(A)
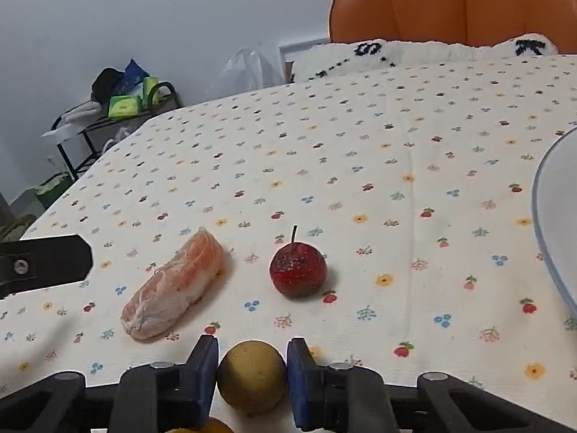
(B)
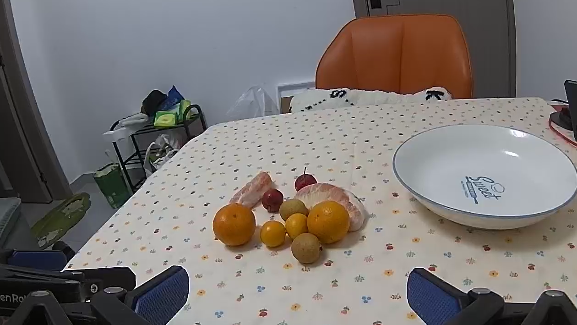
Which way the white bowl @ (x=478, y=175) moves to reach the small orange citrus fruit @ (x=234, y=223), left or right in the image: left.
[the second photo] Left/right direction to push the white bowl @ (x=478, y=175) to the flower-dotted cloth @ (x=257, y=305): left.
